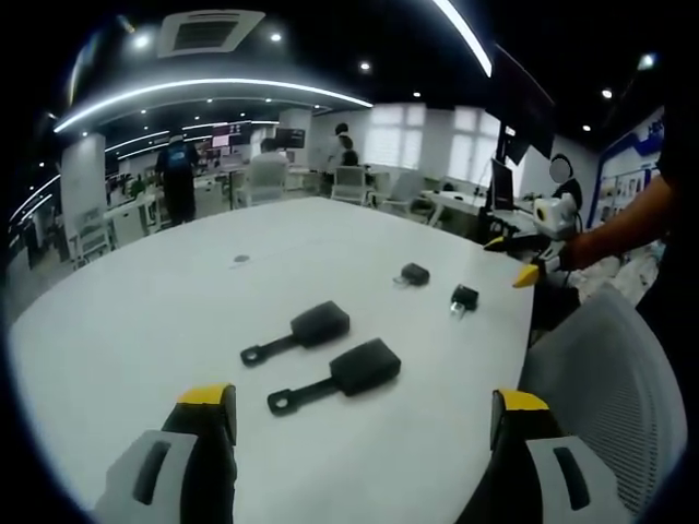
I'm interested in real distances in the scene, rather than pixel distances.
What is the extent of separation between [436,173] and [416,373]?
4.88m

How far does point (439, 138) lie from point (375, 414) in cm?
511.6

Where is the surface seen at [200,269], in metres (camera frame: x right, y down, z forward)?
(-0.355, -0.026, 0.434)

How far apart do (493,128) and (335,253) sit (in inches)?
186.31

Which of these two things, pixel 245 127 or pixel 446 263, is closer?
pixel 446 263

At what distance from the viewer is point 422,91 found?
11.393 ft

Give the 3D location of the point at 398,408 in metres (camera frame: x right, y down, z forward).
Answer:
(0.044, 0.143, 0.228)

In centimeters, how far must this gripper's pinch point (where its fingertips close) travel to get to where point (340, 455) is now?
12.6

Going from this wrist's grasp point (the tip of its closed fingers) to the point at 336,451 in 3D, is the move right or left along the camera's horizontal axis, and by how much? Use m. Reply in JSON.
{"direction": "left", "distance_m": 0.024}

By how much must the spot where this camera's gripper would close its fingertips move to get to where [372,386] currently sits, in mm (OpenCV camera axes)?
(13, 67, 137)

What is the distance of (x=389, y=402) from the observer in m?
0.23

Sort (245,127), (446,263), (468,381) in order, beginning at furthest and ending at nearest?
(245,127)
(446,263)
(468,381)

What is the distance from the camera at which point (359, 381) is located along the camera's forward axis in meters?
0.24

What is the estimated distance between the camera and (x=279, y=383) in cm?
24.1

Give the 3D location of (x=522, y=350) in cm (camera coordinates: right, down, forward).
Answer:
(27.9, 12.0, 31.1)

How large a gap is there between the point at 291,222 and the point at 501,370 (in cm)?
74.7

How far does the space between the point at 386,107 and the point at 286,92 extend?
2.33 meters

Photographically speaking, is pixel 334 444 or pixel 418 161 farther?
pixel 418 161

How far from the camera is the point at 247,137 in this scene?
4222 millimetres

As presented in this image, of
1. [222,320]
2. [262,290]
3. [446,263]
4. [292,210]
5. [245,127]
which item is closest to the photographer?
[222,320]

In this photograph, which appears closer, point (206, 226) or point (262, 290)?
point (262, 290)

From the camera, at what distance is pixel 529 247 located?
353mm

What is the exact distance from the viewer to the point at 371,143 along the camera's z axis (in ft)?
15.91

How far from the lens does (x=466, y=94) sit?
3054mm

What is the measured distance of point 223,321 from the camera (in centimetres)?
31.4

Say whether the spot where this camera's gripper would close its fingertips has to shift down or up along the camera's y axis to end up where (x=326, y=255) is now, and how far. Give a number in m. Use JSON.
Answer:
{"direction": "up", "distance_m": 0.118}

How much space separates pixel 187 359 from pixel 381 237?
60.9 cm
